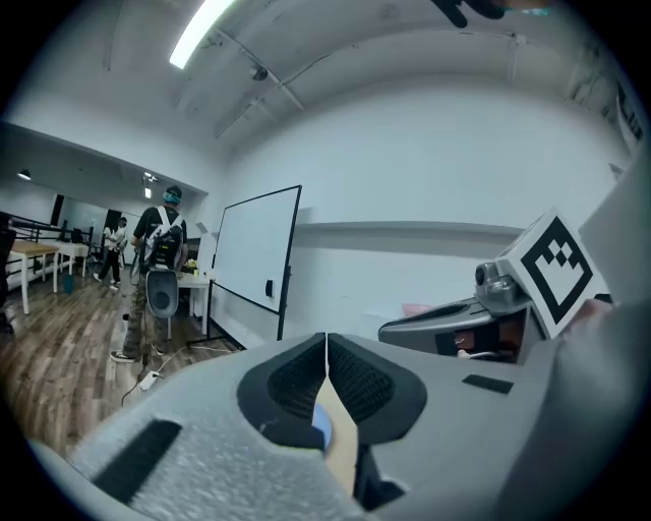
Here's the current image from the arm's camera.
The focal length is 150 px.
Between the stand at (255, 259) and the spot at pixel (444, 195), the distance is 1324 mm.
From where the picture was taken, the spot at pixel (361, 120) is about 1042 mm away.
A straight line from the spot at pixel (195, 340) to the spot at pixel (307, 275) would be 1645 mm long.
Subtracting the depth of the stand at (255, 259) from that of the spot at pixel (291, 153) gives 282 mm.
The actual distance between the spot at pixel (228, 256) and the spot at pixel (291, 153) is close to 1255 mm.
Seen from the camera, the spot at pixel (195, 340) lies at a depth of 1388 mm.
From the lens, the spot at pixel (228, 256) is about 1395 mm away.
